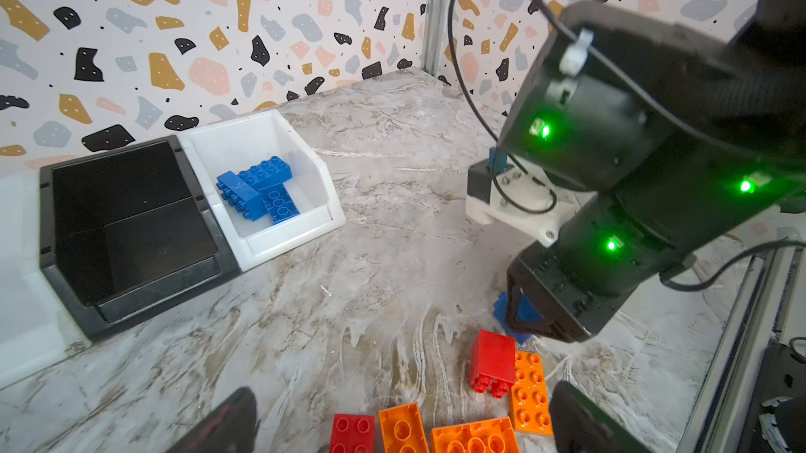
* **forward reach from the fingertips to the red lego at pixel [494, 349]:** 13 cm.
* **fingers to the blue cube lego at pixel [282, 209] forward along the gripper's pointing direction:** 28 cm.
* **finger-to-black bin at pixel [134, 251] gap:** 38 cm.
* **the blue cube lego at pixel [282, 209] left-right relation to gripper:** Left.
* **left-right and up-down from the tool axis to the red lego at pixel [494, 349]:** Right 8 cm; down 11 cm.
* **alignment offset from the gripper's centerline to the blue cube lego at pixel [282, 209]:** Left 14 cm; down 5 cm.
